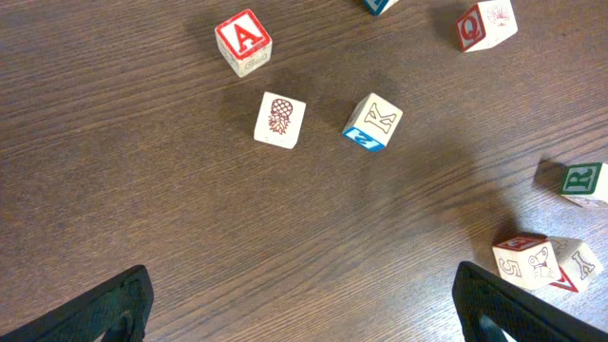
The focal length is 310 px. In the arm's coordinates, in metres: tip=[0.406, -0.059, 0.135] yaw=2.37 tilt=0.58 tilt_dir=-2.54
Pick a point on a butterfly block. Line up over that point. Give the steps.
Butterfly block: at (370, 127)
Where the gripper would land: (278, 235)
Gap right in the image: about 0.065 m
Gap up in the image: about 0.081 m
Image right, in the arm's axes = (cos(yaw), sin(yaw)) = (cos(2.37), sin(2.37)) = (-0.717, 0.697)
Image up, in the arm's axes = (-sin(yaw), cos(yaw)) = (-0.697, -0.717)
Move = gap right * image right + gap up * image up = 0.065 * (-0.717, 0.697) + 0.081 * (-0.697, -0.717) = (-0.103, -0.013) m
Target = tip + move = (0.406, -0.059) + (-0.103, -0.013) = (0.303, -0.072) m
Distance to move = sqrt((-0.103)^2 + (-0.013)^2) = 0.104 m
Lined up to begin with (within 0.02 m)? 0.104 >= 0.02, so no
